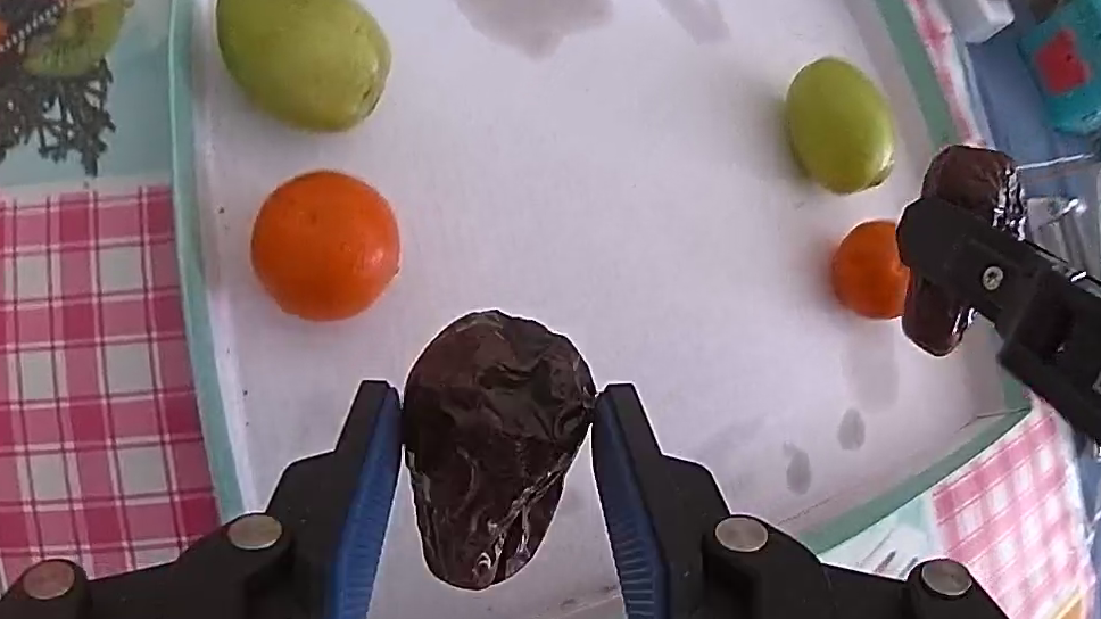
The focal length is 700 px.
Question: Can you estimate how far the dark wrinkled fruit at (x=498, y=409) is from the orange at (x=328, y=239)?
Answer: Close to 6.0cm.

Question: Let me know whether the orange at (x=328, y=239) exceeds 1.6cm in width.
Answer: Yep

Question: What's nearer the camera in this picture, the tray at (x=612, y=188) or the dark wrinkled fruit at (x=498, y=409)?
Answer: Should be the dark wrinkled fruit.

